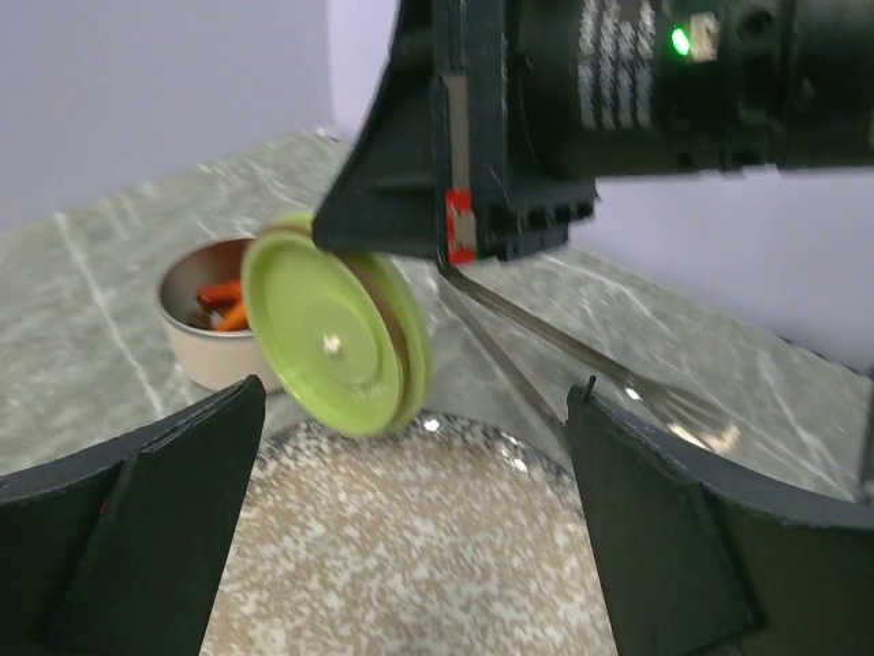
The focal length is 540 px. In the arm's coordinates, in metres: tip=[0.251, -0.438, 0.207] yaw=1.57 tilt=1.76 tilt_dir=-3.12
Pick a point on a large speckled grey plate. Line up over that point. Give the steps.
Large speckled grey plate: pixel (434, 539)
Spot straight below the gripper: (388, 644)
Gap right in the picture ~ 0.022 m
Gap up in the picture ~ 0.056 m
Picture right, in the arm's axes = (cos(yaw), sin(yaw)) = (cos(1.57), sin(1.57)) = (0.001, 1.000)
Picture up, in the arm's axes = (-sin(yaw), cos(yaw)) = (-1.000, 0.001)
Move = gap right * picture right + gap up * picture up = 0.022 * (0.001, 1.000) + 0.056 * (-1.000, 0.001) = (-0.056, 0.022) m
New position = tip + move = (0.251, -0.438) + (-0.056, 0.022) = (0.195, -0.416) m
Distance to move = sqrt((-0.056)**2 + 0.022**2) = 0.060 m
Lined up before the move (within 0.02 m)? 0.060 >= 0.02, so no
